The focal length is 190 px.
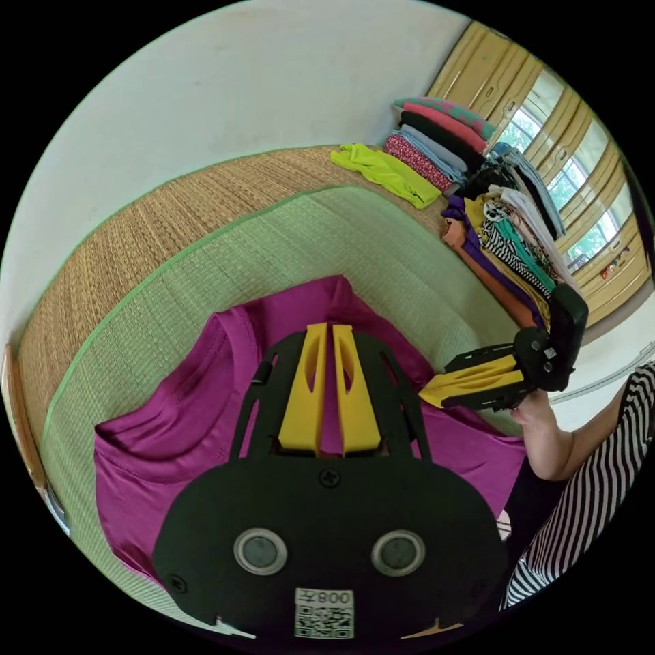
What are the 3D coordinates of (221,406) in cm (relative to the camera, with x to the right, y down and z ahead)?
(-12.5, 8.4, 19.0)

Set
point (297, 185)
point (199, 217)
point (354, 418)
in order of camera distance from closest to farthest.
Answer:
point (354, 418) → point (199, 217) → point (297, 185)

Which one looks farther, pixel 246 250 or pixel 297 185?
pixel 297 185

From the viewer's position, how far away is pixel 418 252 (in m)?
0.399

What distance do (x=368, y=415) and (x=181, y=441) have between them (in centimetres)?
22.4

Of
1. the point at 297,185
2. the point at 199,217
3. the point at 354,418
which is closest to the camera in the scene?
the point at 354,418

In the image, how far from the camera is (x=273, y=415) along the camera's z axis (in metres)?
0.070

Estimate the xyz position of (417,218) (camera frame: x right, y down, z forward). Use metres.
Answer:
(0.269, -0.349, 0.491)

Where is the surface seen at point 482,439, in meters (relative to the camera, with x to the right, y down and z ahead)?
(0.281, 0.196, 0.251)

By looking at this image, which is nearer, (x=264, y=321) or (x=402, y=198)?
(x=264, y=321)

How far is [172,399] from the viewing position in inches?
6.39

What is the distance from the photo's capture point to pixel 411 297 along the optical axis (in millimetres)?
331

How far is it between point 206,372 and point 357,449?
0.677 ft

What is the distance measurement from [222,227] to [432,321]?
420 mm

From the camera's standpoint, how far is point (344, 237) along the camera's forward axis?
1.149 feet

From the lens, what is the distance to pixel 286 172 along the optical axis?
1.390 ft

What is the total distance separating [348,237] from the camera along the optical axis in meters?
0.353

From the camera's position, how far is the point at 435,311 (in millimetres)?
334

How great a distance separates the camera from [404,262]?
1.206ft

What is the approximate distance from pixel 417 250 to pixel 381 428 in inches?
17.80

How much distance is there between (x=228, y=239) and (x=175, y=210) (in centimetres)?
17.9

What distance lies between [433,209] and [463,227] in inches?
8.82

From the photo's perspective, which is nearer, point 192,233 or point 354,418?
point 354,418
